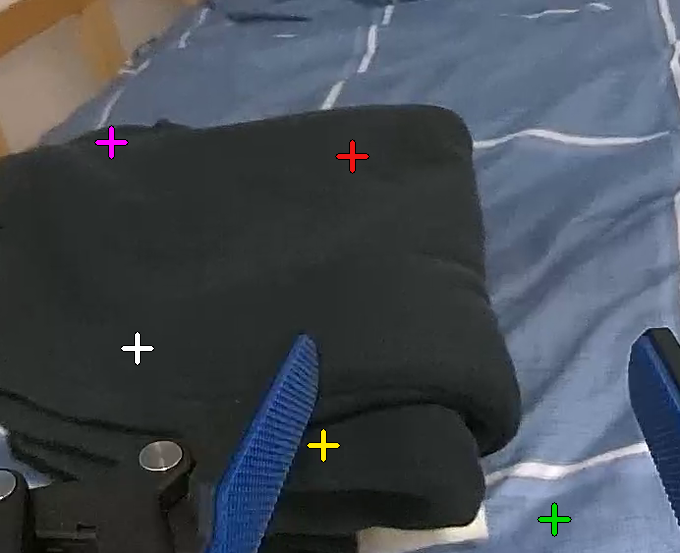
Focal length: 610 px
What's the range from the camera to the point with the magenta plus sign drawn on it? 25.1 cm
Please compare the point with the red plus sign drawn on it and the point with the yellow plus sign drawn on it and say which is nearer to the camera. the point with the yellow plus sign drawn on it
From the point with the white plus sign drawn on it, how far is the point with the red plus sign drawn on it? 11.0 cm
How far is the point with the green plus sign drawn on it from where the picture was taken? 21.8 cm
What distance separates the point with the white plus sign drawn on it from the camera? 19.8 cm
